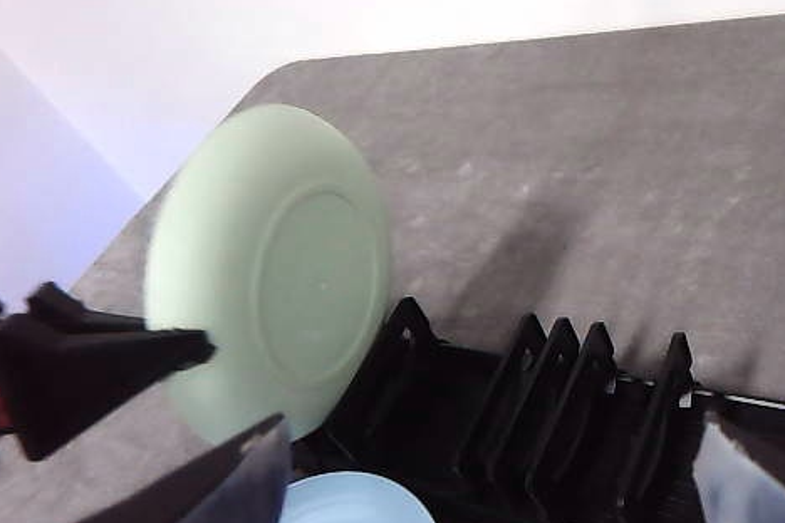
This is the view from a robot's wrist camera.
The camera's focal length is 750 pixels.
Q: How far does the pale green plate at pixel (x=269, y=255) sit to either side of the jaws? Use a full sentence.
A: Compared with the fingertips, the pale green plate at pixel (x=269, y=255) sits off to the side by 11.7 centimetres to the left.
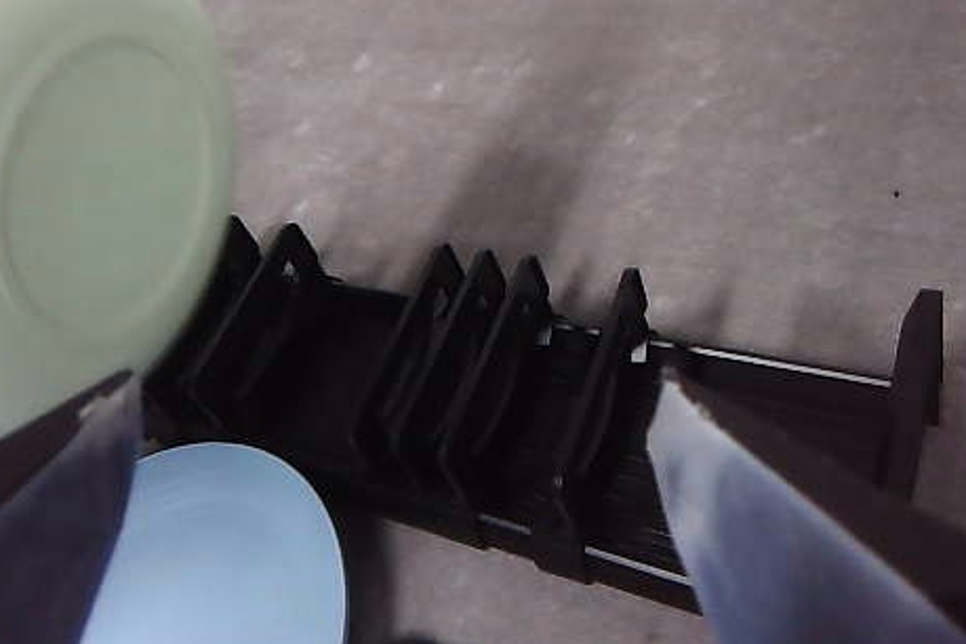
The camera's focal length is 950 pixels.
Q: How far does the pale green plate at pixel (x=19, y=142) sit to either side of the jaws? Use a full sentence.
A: Compared with the fingertips, the pale green plate at pixel (x=19, y=142) sits off to the side by 12.9 centimetres to the left.
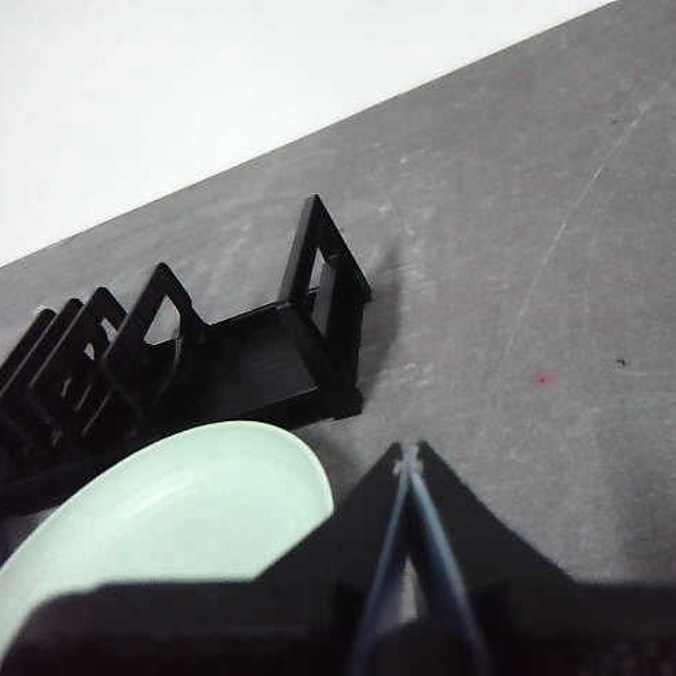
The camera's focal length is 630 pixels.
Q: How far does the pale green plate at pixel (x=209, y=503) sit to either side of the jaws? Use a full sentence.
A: Compared with the fingertips, the pale green plate at pixel (x=209, y=503) sits off to the side by 10.2 centimetres to the left.
